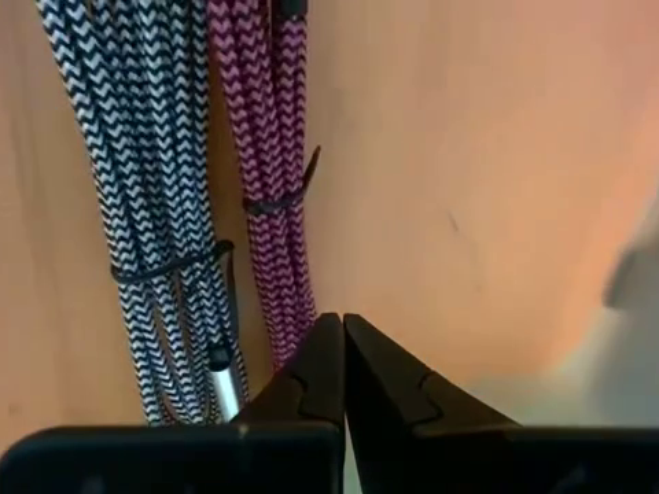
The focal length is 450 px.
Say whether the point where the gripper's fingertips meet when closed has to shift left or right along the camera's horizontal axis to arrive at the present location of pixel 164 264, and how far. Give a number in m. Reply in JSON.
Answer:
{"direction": "left", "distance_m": 0.040}

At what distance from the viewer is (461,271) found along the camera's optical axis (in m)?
0.156

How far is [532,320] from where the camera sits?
187 mm

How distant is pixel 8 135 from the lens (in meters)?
0.083

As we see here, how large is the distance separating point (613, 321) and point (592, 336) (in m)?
0.010

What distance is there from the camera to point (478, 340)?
178 mm

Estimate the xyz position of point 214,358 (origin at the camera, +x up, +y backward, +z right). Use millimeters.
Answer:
(-29, -112, -30)

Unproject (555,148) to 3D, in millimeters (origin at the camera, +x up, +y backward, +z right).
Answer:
(31, -147, 72)

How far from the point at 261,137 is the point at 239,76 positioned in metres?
0.013

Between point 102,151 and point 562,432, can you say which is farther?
point 102,151

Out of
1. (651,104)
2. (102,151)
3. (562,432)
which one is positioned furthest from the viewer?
(651,104)

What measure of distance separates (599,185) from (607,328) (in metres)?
0.063

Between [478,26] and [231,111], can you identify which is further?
[478,26]

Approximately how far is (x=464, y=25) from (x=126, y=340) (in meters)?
0.118

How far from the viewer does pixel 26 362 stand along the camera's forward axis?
10.4cm

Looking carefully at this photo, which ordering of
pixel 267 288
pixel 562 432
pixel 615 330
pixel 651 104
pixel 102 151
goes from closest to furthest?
1. pixel 562 432
2. pixel 102 151
3. pixel 267 288
4. pixel 651 104
5. pixel 615 330

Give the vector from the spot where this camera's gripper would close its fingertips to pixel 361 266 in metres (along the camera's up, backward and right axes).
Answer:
(0.014, -0.026, 0.007)

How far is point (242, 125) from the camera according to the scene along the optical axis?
0.304 ft

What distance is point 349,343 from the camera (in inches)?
3.53

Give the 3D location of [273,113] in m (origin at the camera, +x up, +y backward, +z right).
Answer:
(0.029, -0.095, -0.012)

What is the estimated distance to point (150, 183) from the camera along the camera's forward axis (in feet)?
0.302

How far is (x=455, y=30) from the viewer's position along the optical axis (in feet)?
0.373

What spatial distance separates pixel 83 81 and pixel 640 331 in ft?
0.688

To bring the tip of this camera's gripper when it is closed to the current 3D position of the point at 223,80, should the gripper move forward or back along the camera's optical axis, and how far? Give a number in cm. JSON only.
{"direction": "back", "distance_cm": 2.2}

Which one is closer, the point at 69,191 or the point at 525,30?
the point at 69,191

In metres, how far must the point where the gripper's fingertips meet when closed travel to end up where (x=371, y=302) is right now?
0.036

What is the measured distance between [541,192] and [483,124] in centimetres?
3.9
